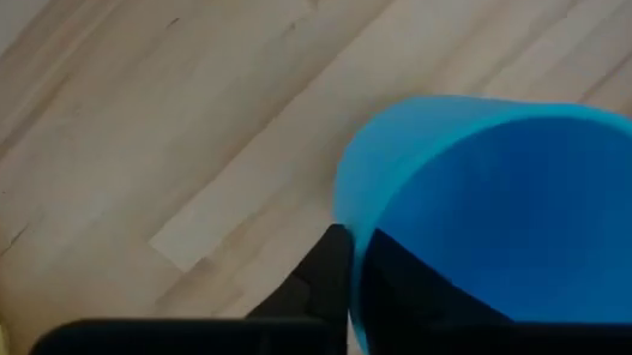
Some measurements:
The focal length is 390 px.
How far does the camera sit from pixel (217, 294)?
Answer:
7.2 inches.
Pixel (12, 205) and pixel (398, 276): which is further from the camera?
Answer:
Pixel (12, 205).
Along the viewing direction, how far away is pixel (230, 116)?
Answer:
6.5 inches.
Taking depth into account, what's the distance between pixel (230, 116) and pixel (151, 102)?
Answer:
1.3 inches.
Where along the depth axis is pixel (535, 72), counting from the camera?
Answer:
6.9 inches.
